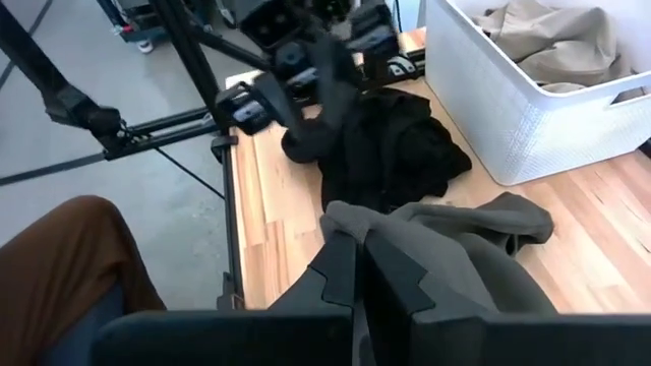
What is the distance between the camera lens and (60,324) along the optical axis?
751 millimetres

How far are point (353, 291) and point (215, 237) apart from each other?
1461mm

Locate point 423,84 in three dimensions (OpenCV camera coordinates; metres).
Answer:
(0.218, -0.227, 0.740)

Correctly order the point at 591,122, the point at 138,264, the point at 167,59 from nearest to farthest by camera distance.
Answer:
the point at 591,122, the point at 138,264, the point at 167,59

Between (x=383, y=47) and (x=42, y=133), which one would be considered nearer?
(x=383, y=47)

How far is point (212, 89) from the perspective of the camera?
26.22 inches

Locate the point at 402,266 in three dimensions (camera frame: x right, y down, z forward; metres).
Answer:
(0.017, 0.019, 0.076)

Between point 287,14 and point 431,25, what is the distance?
17.13 inches

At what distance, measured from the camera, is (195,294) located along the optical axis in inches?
50.67

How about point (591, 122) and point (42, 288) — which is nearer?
point (591, 122)

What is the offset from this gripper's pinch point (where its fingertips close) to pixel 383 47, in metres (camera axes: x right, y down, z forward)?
(0.040, -0.142, 0.184)

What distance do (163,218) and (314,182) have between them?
117.8 cm

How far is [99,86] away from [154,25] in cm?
57.1

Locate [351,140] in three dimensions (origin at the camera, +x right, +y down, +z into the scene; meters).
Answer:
(0.041, -0.075, 0.551)

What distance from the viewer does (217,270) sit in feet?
4.380

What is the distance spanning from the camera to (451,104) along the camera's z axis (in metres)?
0.648

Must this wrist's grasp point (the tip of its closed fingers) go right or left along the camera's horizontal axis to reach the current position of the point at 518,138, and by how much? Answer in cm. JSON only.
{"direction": "right", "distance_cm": 26.2}

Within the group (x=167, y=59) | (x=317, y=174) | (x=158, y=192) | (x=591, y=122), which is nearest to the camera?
(x=591, y=122)

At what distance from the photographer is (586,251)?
0.484m

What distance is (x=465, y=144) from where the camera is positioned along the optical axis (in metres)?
0.628

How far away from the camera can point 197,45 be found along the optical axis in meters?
0.595

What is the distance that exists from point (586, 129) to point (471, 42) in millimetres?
205

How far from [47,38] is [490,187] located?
3.648m

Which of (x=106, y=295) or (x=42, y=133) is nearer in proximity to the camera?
(x=106, y=295)

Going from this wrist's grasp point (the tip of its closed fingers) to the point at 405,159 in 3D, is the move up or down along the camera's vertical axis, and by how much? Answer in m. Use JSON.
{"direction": "up", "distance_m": 0.061}

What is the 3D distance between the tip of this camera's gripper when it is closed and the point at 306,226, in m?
0.475

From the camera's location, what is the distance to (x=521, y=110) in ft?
1.418
